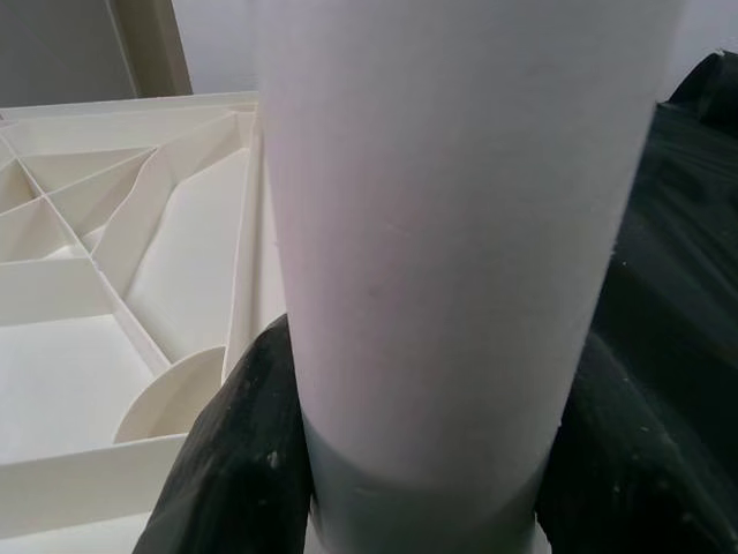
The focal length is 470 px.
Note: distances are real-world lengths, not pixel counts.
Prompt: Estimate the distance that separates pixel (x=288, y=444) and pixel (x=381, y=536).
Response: 19 mm

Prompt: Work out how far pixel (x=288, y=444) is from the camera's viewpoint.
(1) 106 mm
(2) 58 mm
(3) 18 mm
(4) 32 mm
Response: (2) 58 mm

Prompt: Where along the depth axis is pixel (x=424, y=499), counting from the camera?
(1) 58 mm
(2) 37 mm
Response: (1) 58 mm

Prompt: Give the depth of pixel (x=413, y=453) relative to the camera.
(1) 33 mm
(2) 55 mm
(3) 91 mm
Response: (2) 55 mm

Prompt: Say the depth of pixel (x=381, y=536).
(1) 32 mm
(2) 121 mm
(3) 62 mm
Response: (3) 62 mm

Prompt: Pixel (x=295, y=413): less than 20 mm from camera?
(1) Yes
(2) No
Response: (2) No

